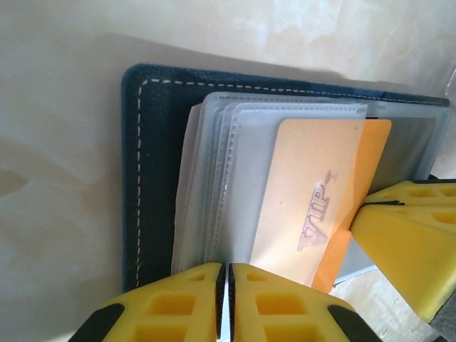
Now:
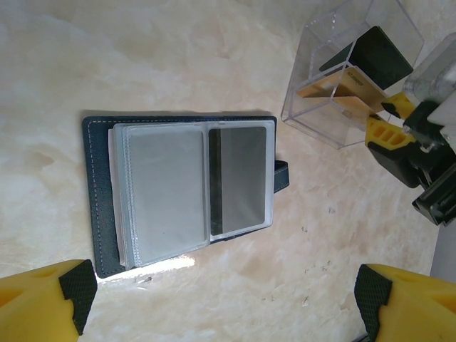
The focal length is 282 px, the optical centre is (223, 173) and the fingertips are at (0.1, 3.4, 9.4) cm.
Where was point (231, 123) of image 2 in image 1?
[394, 108]
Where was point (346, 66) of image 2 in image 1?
out of view
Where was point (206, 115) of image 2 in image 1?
[357, 87]
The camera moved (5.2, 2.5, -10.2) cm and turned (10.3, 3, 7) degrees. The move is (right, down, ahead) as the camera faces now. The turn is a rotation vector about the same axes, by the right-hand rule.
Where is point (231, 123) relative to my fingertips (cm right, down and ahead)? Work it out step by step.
Match in image 1: (394, 108)
Lens distortion: small
With the camera's turn undone = (394, 108) rotated by (-10.3, -3, -7) degrees = (364, 143)
Parallax in x = 364 - 231 = 133 px
Pixels from centre = 364 - 223 = 141 px
Depth = (focal length * move right - pixels from centre * move ahead) / parallax = (282 * 5.2 - 141 * (-10.2)) / 133 = (1466.4 - (-1438.2)) / 133 = 2904.6 / 133 = 21.8 cm
Right of the camera = (x - centre x) * depth / focal length = (231 - 223) * 21.8 / 282 = 0.6 cm
Down from the camera = (y - centre y) * depth / focal length = (123 - 173) * 21.8 / 282 = -3.9 cm
From the fingertips = (right, down, depth) - fingertips = (0.6, -3.9, 21.8) - (0.1, 3.4, 9.4) = (0.5, -7.3, 12.4) cm
Between the fingers? no
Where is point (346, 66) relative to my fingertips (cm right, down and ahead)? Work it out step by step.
Match in image 1: out of view, so can't triangulate
Depth by eye: about 22.6 cm
Right of the camera: about 10.0 cm
Down from the camera: about -8.7 cm
From the fingertips = (right, down, depth) - fingertips = (10.0, -8.7, 22.6) - (0.1, 3.4, 9.4) = (9.9, -12.1, 13.2) cm
Between the fingers? no
